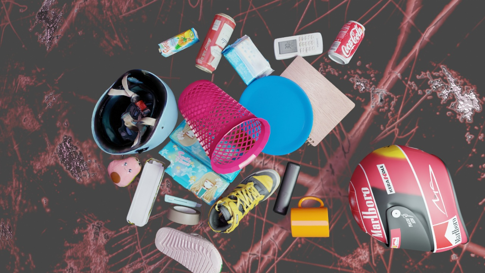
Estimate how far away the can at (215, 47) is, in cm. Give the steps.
Edge pixels: (228, 15), (203, 70)
Physical span across the line of sight ≈ 18.0 cm
Apparent span = √((228 - 203)² + (70 - 15)²) = 60 px
Focal length ≈ 350 px
Depth = focal length × physical span / apparent span = 350 × 18.0 / 60 = 105.0 cm
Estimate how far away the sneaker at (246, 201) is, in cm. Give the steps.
Edge pixels: (211, 229), (275, 170)
Physical span across the line of sight ≈ 23.9 cm
Apparent span = √((275 - 211)² + (229 - 170)²) = 87 px
Depth = focal length × physical span / apparent span = 350 × 23.9 / 87 = 96.1 cm
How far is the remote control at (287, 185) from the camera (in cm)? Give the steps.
Edge pixels: (294, 162), (278, 213)
Physical span across the line of sight ≈ 15.1 cm
Apparent span = √((294 - 278)² + (213 - 162)²) = 53 px
Depth = focal length × physical span / apparent span = 350 × 15.1 / 53 = 99.7 cm
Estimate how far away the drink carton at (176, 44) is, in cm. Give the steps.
Edge pixels: (159, 52), (197, 34)
Physical span across the line of sight ≈ 13.0 cm
Apparent span = √((197 - 159)² + (52 - 34)²) = 42 px
Depth = focal length × physical span / apparent span = 350 × 13.0 / 42 = 108.3 cm
